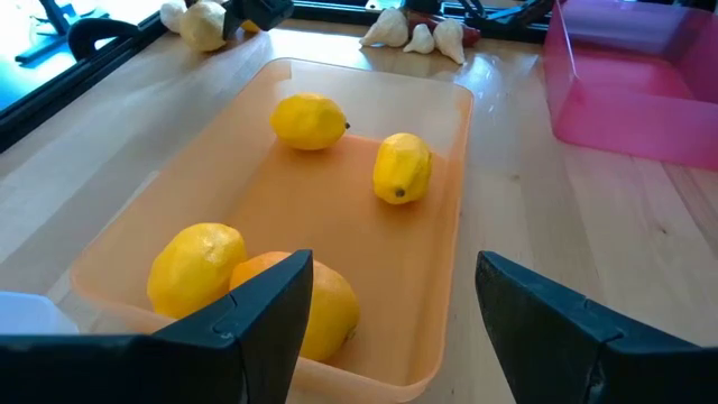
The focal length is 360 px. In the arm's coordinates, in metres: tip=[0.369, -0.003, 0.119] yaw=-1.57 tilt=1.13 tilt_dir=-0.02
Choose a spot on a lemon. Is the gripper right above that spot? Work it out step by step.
Lemon: at (187, 282)
Spot straight below the gripper: (374, 402)
Gap right in the picture ≈ -0.103 m
Gap up in the picture ≈ 0.045 m
Picture right, in the arm's axes = (cos(yaw), sin(yaw)) = (cos(-1.57), sin(-1.57)) = (0.001, -1.000)
Picture up, in the arm's axes = (-sin(yaw), cos(yaw)) = (1.000, 0.001)
Move = gap right × picture right + gap up × picture up = -0.103 × (0.001, -1.000) + 0.045 × (1.000, 0.001) = (0.045, 0.103) m
New position = tip + move = (0.369, -0.003) + (0.045, 0.103) = (0.414, 0.100) m
Length of the move = √(0.045² + 0.103²) = 0.112 m
Lined up (within 0.02 m)? 0.112 ≥ 0.02, so no
